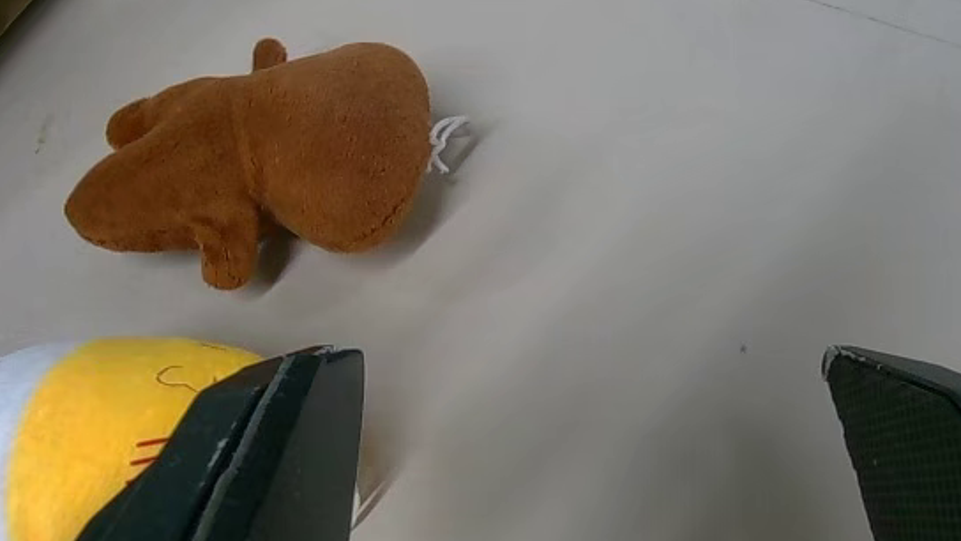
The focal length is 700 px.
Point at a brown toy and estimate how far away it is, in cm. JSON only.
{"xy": [264, 149], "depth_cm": 18.7}
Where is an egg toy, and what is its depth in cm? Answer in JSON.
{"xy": [66, 457], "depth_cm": 13.5}
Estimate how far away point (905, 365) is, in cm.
8.8
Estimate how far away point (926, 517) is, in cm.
7.8
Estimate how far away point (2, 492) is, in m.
0.13
